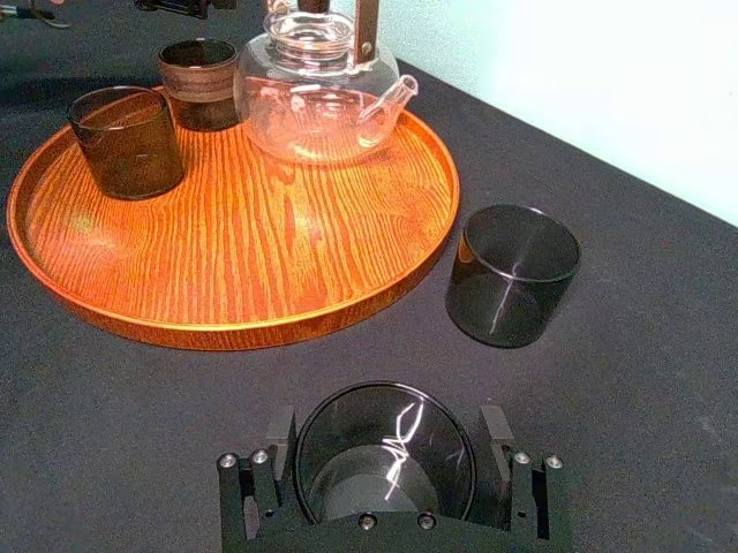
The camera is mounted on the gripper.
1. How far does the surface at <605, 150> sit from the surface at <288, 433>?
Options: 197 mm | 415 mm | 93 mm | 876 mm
415 mm
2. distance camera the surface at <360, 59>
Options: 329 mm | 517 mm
329 mm
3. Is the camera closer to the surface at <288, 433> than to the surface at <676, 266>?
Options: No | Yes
Yes
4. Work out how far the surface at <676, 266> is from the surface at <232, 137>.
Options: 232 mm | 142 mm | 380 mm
380 mm
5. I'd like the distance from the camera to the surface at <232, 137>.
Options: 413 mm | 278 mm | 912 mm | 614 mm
413 mm
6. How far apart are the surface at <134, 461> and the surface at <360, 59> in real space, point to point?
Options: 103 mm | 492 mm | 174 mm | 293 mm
293 mm
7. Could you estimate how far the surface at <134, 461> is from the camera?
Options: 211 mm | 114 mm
211 mm
